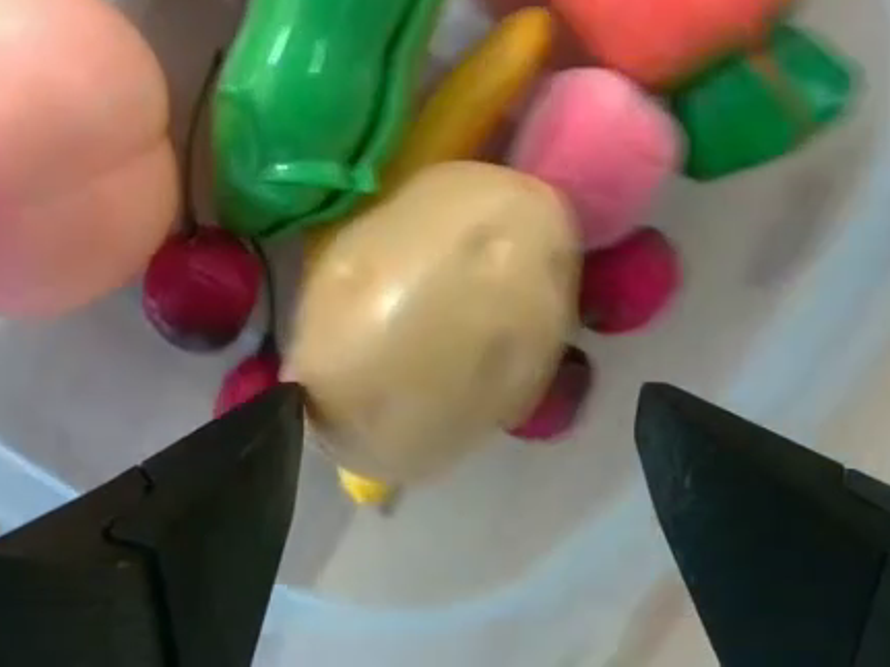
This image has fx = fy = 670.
(1) Estimate depth: the beige potato at (434,319). Report lengths in cm. Roughly is fine. Spell it out.
Solution: Ten centimetres.
(2) Please check if the beige potato at (434,319)'s width goes beyond 2.2 centimetres.
Solution: Yes.
